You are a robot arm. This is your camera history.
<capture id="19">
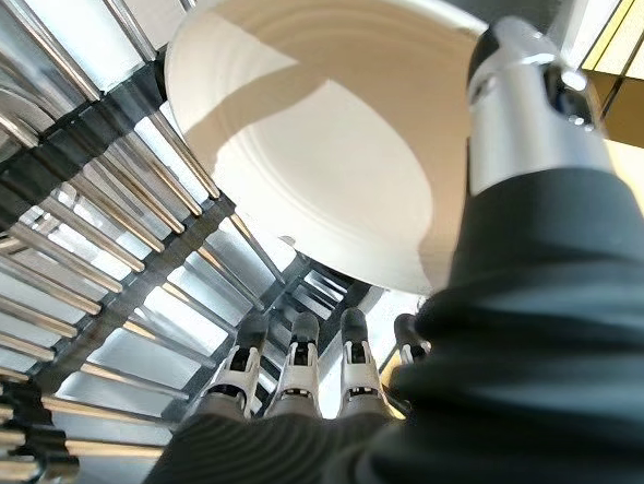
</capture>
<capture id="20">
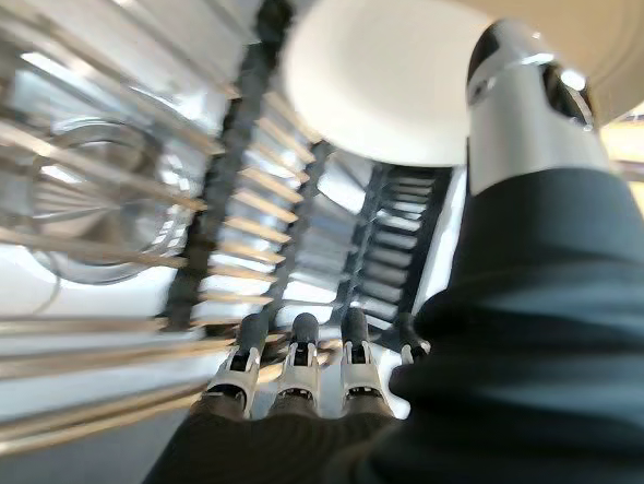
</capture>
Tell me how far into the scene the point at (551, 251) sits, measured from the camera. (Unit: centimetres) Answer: about 5.3 centimetres
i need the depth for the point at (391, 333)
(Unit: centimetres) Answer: about 31.1 centimetres
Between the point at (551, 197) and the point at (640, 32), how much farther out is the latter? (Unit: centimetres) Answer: about 9.7 centimetres
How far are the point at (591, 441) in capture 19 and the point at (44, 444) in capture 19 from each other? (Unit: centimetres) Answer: about 21.7 centimetres
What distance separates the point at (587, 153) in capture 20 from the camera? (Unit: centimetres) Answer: about 6.2 centimetres
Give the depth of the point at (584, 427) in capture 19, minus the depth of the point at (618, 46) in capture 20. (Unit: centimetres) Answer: -12.6 centimetres
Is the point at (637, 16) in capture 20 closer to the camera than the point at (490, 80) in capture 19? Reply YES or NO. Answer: NO
